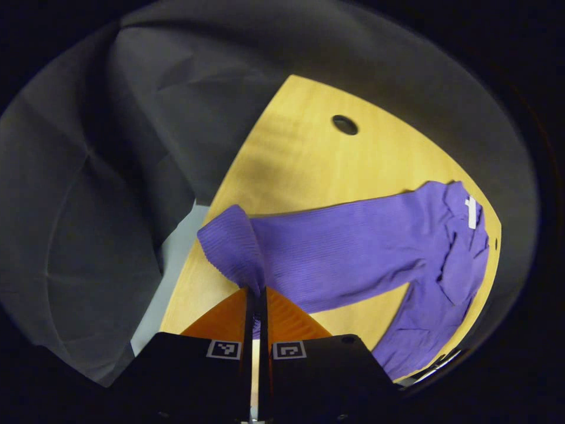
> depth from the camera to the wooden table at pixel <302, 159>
approximately 24 centimetres
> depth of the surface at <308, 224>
approximately 20 centimetres
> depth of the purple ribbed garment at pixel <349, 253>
approximately 21 centimetres
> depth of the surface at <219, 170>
approximately 59 centimetres
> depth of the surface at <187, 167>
approximately 58 centimetres
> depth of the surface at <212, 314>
approximately 9 centimetres
